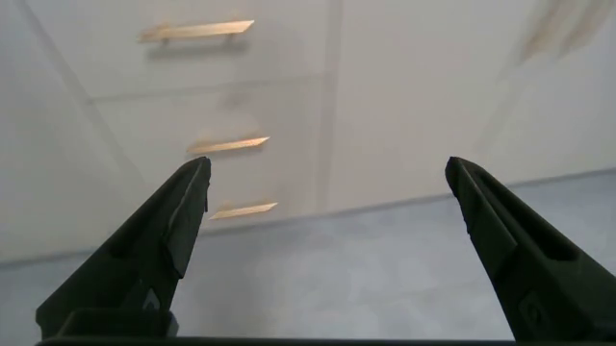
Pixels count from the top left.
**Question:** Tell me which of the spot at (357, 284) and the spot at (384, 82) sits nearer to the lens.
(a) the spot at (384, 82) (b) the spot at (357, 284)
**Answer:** a

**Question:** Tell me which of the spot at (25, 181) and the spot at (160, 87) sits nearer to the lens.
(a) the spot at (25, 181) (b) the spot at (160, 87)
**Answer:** b

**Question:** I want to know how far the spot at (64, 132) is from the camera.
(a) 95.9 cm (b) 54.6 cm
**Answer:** b

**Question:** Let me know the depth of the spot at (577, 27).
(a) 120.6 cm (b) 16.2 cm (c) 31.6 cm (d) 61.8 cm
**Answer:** d

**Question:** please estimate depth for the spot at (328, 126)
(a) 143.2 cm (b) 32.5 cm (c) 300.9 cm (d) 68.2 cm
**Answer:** d

